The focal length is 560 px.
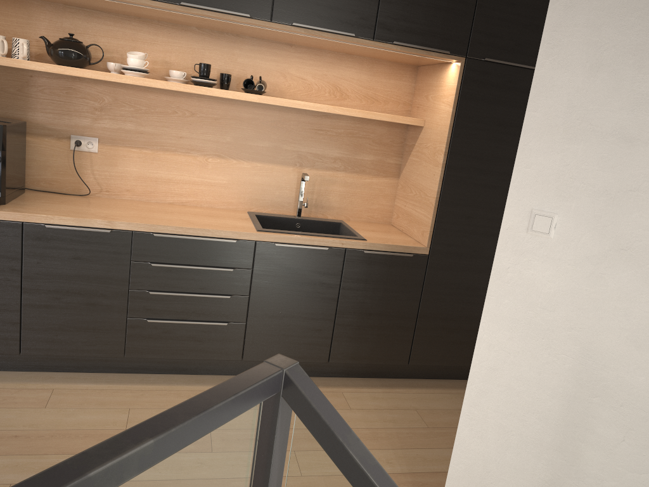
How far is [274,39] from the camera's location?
3.23m

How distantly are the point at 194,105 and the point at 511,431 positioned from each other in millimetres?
2442

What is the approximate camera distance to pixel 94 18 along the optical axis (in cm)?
306

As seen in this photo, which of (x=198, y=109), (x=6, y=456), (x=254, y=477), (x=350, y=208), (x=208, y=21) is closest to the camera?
(x=254, y=477)

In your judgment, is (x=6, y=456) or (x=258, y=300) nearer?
(x=6, y=456)

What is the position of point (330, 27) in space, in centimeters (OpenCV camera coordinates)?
(3, -107, 279)

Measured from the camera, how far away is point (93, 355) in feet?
9.60

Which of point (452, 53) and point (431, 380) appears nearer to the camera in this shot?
point (452, 53)

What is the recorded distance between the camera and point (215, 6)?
8.66 feet

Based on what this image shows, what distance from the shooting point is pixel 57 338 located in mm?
2862

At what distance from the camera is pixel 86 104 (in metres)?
3.16

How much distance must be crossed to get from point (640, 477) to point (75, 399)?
2395 mm

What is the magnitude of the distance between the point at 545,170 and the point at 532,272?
32cm

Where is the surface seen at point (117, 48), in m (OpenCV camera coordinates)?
(-1.15, -1.08, 3.12)

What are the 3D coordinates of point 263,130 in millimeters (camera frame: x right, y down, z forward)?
(-368, -688, 3420)

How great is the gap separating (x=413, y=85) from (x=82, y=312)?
2.35 metres

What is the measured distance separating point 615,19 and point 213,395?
1.49 m

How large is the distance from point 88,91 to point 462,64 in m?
2.06

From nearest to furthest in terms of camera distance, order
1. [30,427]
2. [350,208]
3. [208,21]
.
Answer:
[30,427] < [208,21] < [350,208]

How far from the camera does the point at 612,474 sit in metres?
1.75

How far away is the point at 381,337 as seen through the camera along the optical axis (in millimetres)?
3294

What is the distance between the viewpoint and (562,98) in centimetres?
169
